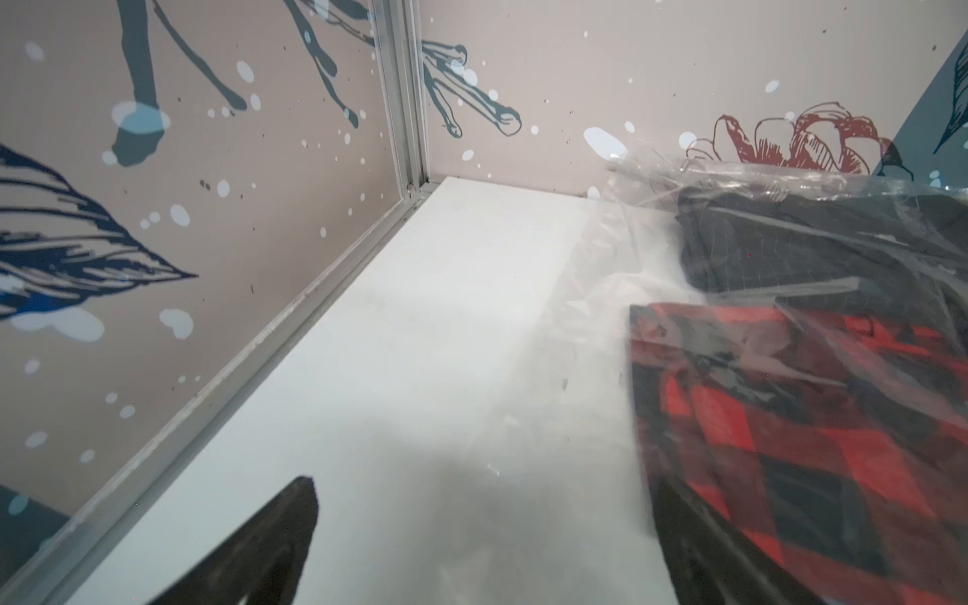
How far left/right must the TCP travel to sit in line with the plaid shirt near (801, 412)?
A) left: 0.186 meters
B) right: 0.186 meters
B
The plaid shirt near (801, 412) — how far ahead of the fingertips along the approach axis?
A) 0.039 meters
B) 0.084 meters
B
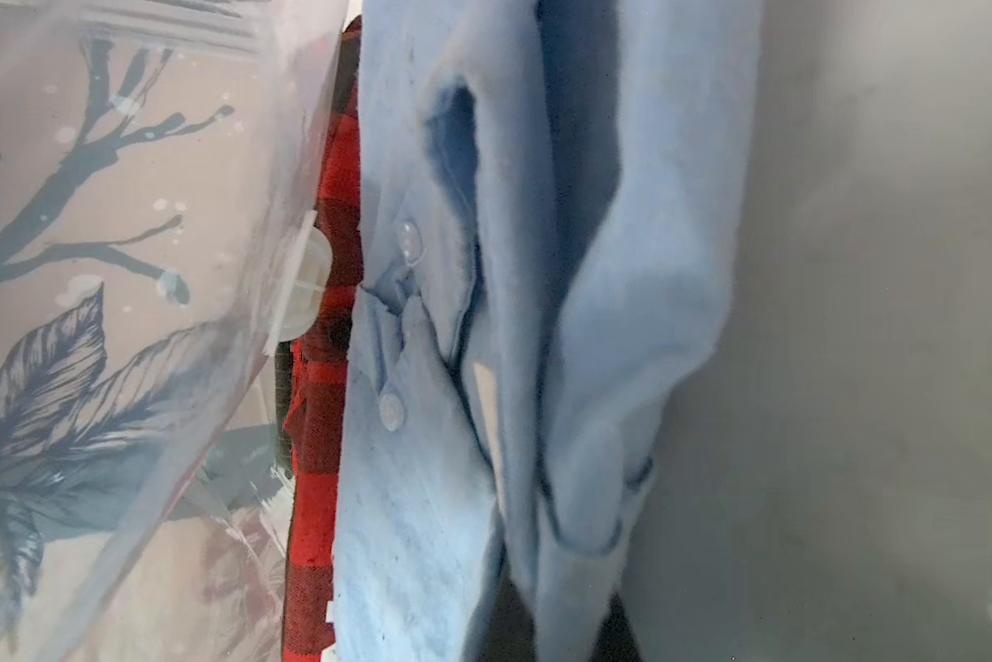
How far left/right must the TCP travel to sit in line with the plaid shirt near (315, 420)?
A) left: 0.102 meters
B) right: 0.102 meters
A
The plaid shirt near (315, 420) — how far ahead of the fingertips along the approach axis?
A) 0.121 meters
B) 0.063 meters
A
